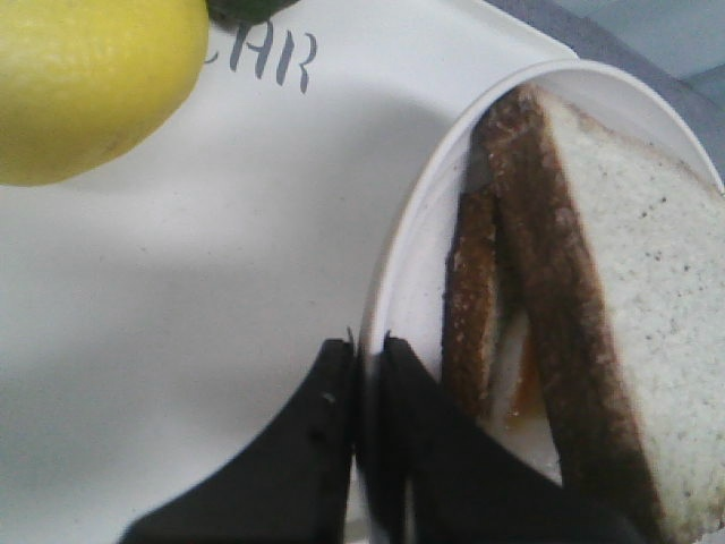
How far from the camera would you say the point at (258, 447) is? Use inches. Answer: approximately 3.0 inches
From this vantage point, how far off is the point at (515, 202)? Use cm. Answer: approximately 15.2 centimeters
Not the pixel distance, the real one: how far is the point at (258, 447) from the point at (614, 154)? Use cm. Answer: approximately 13.5 centimeters
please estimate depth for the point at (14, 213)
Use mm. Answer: approximately 167 millimeters
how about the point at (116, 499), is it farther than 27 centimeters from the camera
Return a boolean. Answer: false
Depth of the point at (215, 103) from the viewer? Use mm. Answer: approximately 217 millimeters
